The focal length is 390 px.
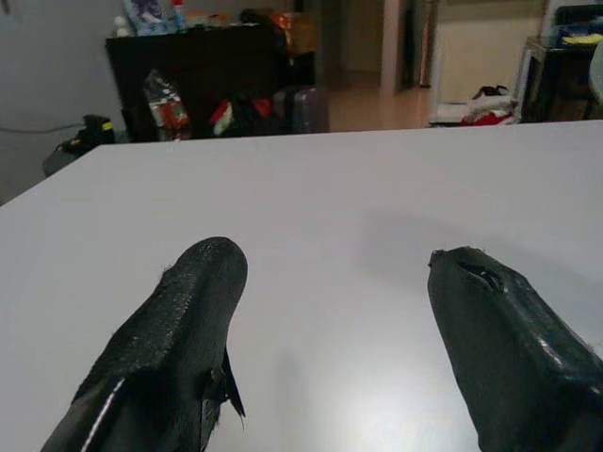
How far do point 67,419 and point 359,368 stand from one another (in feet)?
0.62

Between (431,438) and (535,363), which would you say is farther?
(431,438)

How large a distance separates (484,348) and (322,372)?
0.16m

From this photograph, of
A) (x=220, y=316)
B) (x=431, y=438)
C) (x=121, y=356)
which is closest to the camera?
(x=121, y=356)

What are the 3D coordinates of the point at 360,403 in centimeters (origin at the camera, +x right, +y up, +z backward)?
(3.0, -9.2, -20.3)

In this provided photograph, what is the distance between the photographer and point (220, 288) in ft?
0.27

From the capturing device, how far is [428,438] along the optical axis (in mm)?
184

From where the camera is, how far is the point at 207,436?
76 mm

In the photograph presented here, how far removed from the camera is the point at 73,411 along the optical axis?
55 millimetres

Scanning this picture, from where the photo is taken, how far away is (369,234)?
1.150 feet

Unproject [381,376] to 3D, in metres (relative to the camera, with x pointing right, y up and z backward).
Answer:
(0.043, -0.083, -0.217)

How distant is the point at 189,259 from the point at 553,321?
0.07m

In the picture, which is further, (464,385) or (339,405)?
(339,405)

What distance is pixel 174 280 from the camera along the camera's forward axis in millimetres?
76

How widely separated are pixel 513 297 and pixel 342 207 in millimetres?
329

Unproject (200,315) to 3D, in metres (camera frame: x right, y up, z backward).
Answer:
(-0.019, -0.016, -0.070)

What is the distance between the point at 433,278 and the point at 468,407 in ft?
0.11

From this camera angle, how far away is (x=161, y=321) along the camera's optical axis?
6.5 centimetres

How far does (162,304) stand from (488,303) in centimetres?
6.1

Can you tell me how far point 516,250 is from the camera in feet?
1.03

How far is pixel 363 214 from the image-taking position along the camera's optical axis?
15.12 inches

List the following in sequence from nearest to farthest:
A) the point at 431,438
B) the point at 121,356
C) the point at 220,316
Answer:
1. the point at 121,356
2. the point at 220,316
3. the point at 431,438

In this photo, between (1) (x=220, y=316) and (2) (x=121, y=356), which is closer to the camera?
(2) (x=121, y=356)
